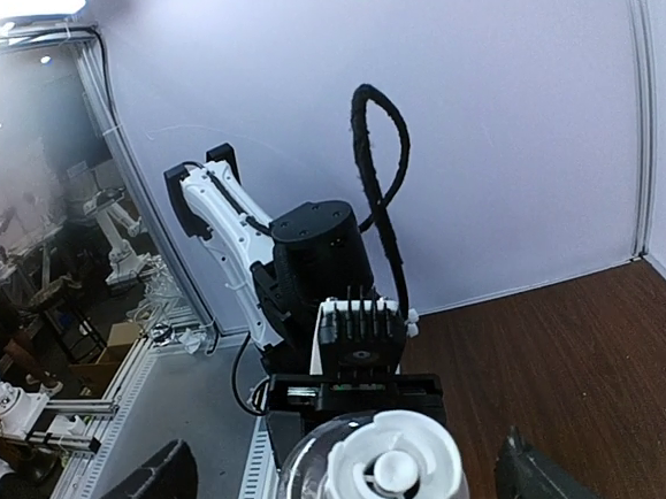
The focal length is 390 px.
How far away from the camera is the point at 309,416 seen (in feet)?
0.670

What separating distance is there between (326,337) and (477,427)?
45.2 cm

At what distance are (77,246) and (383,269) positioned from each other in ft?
11.675

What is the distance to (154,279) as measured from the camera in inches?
44.36

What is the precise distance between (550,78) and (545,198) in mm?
232

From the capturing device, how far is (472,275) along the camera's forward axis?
77.1 cm

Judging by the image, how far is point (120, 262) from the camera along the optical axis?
1.291 metres

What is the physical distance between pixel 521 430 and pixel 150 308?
0.984m

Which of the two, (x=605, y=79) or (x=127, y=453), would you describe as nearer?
(x=605, y=79)

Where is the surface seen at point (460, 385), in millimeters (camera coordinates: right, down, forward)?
(204, 218, 578)

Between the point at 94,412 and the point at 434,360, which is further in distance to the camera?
the point at 94,412

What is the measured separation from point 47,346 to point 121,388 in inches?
109.27

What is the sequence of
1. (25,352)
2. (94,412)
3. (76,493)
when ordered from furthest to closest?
(25,352) > (94,412) > (76,493)

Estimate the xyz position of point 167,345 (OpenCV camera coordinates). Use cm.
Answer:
(-42.0, 24.1, 90.9)

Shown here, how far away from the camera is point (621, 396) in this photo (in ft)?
1.446

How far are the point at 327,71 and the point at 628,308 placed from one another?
0.683 m

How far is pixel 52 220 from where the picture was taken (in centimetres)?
298.7

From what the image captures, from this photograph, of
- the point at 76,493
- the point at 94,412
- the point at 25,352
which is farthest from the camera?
the point at 25,352

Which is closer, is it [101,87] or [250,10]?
[250,10]

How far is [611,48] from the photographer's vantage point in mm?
526

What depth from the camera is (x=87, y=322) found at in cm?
255.4

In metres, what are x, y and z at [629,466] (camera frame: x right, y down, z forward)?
(0.386, 0.281, 0.349)

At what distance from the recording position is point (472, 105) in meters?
0.609
